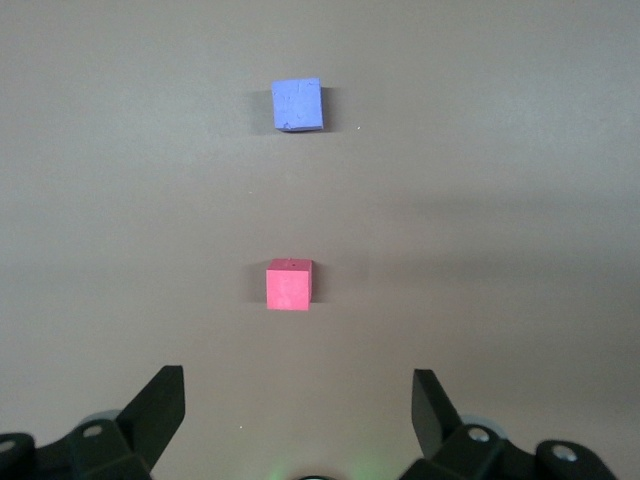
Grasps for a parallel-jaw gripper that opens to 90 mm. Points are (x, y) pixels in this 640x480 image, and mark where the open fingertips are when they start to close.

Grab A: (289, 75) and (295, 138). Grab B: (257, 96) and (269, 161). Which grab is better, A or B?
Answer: A

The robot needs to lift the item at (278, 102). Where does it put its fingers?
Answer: [[269, 109], [329, 103]]

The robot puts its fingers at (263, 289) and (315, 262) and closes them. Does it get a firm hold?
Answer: Yes

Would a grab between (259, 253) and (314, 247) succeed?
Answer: No

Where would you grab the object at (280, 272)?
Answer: [[263, 281], [318, 283]]

